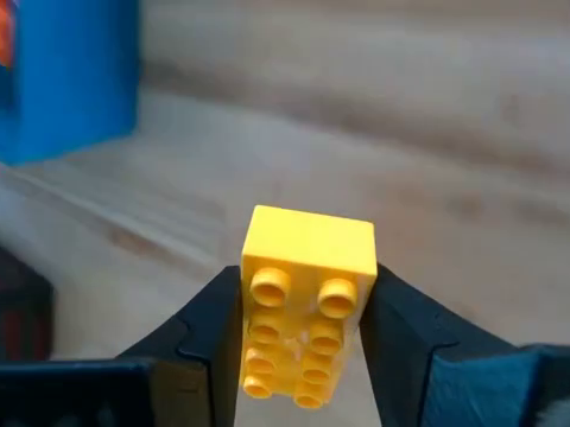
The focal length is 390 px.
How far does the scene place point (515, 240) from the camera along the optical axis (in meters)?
0.144

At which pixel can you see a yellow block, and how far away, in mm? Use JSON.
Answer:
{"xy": [306, 295], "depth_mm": 92}

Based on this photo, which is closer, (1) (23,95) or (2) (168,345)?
(2) (168,345)

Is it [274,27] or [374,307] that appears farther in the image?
[274,27]

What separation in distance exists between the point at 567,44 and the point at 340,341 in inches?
4.58

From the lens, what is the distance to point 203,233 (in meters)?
0.213

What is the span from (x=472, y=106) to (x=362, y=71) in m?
0.042

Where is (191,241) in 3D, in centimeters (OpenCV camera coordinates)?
(-5.4, 1.6, 21.8)

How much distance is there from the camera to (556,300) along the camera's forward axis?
0.143 m

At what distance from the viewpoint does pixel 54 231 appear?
0.936 feet

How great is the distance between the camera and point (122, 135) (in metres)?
0.211

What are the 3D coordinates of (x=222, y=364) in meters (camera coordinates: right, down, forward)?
(-0.012, 0.029, 0.073)

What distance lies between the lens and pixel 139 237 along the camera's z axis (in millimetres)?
239

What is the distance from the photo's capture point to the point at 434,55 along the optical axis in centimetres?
14.2

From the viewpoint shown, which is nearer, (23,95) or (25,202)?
(23,95)

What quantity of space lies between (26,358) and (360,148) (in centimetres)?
30.9

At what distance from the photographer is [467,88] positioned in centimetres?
14.0

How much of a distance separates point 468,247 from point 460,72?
0.212 feet
